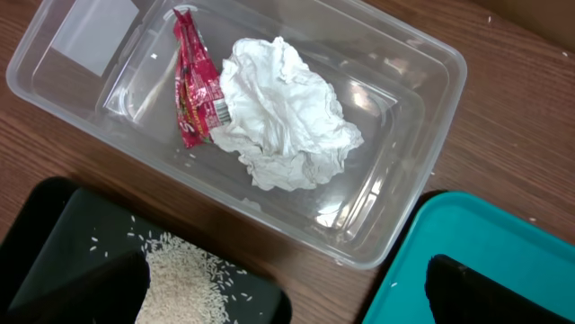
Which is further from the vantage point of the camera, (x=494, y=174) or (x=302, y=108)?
(x=494, y=174)

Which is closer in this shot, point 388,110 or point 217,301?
point 217,301

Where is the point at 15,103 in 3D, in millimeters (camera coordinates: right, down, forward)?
(-306, -66, 325)

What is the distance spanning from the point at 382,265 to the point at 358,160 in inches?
4.54

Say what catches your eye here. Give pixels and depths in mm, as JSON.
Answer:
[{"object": "red wrapper", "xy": [194, 81], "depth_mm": 300}, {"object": "crumpled white tissue", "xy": [283, 117], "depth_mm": 290}, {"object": "bin", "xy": [405, 90], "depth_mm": 324}]

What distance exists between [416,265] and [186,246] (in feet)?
0.802

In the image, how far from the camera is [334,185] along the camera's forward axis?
0.317 m

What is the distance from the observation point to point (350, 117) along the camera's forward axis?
0.325 meters

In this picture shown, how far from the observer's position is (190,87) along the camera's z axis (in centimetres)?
29.9

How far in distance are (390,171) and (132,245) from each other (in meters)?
0.287

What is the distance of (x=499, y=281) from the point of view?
1.017 feet

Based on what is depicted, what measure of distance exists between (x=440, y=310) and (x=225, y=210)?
255 mm

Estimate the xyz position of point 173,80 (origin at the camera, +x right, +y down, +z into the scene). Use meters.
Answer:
(-0.127, -0.092, 0.323)

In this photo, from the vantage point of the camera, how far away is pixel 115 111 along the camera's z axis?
320 millimetres

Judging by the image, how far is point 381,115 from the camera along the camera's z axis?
32.6 centimetres

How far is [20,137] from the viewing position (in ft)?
1.054

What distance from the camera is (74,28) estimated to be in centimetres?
25.8
